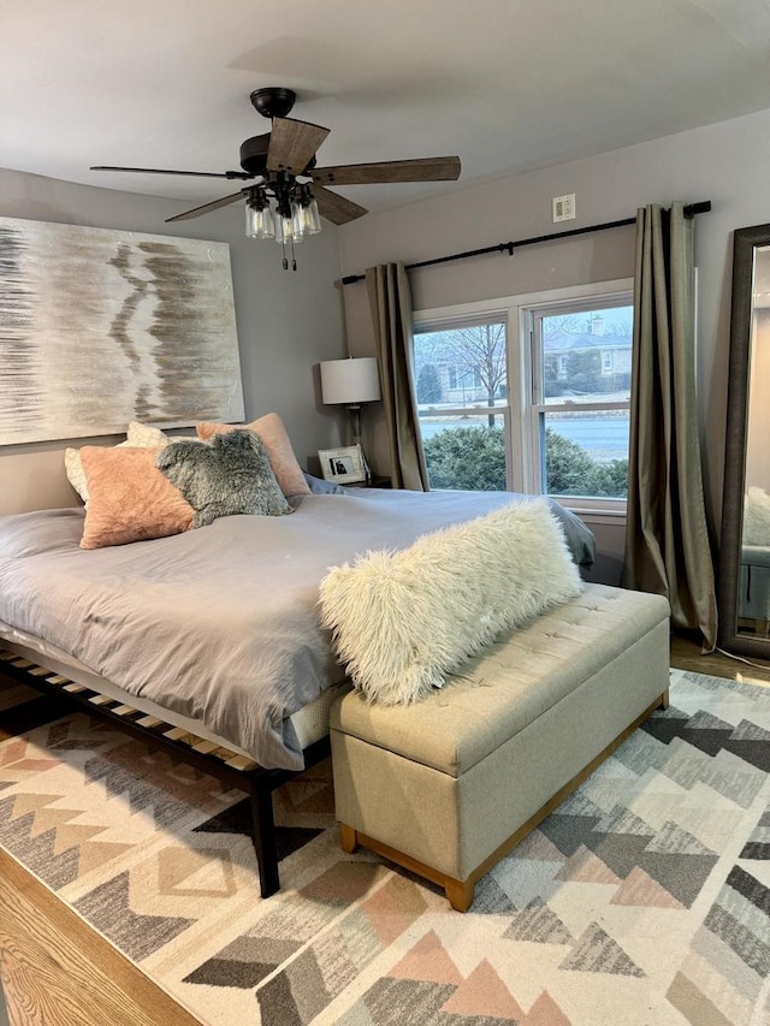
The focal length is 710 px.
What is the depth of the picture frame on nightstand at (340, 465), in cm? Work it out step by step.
Edge pixels: (320, 465), (366, 465)
Actual size ≈ 28.9 cm
Apparent size = 366 - 320 = 46 px
Depth = focal length * actual size / apparent size = 710 * 28.9 / 46 = 446.1 cm
